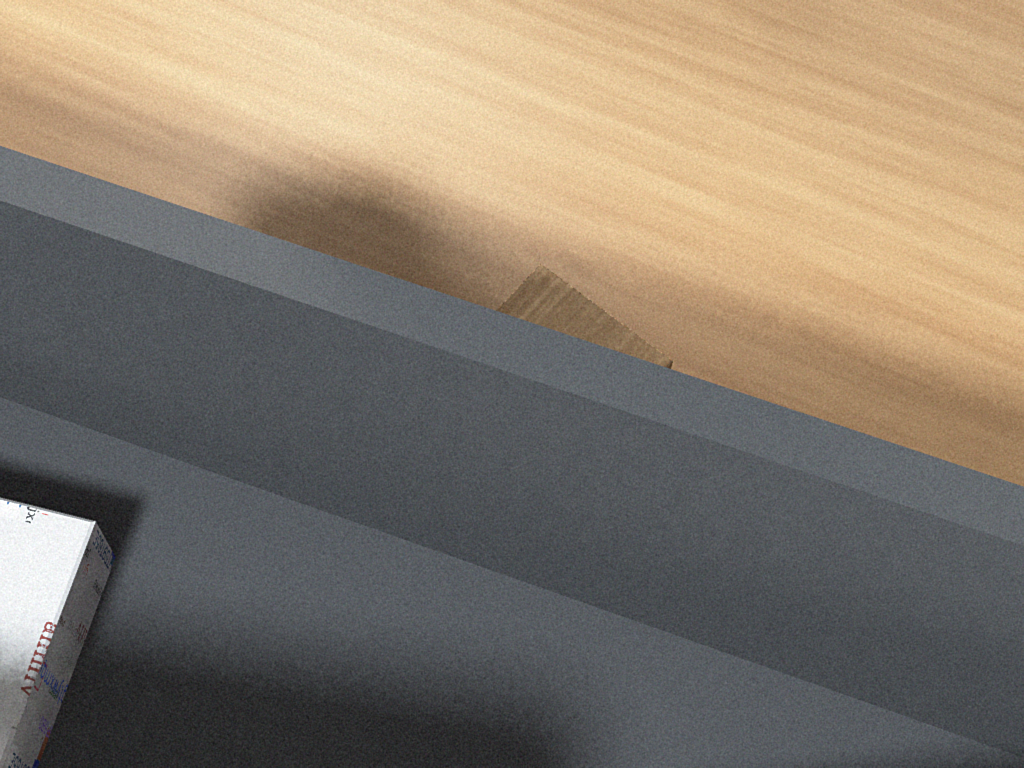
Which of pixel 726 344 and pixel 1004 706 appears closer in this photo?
pixel 1004 706

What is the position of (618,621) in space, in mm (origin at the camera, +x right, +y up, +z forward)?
(27, -59, 420)

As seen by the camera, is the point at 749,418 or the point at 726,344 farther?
the point at 726,344

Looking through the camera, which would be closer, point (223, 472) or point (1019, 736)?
point (1019, 736)

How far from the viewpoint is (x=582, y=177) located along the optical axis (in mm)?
478

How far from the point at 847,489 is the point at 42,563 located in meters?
0.191

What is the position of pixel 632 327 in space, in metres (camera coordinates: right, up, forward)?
(0.033, 0.015, 0.459)

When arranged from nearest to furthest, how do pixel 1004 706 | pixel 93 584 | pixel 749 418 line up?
pixel 749 418
pixel 1004 706
pixel 93 584

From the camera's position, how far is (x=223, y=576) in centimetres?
42.2

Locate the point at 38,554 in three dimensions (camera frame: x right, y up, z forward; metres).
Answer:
(-0.111, -0.040, 0.395)

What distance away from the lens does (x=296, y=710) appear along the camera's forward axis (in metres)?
0.408

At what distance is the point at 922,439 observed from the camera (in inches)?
17.60

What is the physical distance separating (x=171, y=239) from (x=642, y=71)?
20.6 centimetres

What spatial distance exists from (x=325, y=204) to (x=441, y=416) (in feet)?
0.462

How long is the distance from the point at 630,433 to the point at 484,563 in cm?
10.8

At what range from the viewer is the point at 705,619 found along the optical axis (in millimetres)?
401

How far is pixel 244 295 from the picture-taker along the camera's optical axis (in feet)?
1.084

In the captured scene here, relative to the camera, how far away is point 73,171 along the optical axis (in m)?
0.335

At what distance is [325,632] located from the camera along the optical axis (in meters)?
0.417

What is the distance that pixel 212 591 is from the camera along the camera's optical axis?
1.379 feet

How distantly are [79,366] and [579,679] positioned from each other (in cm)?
14.2

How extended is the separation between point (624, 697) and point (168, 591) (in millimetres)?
116

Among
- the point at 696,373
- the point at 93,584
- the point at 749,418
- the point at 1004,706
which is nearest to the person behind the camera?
the point at 749,418
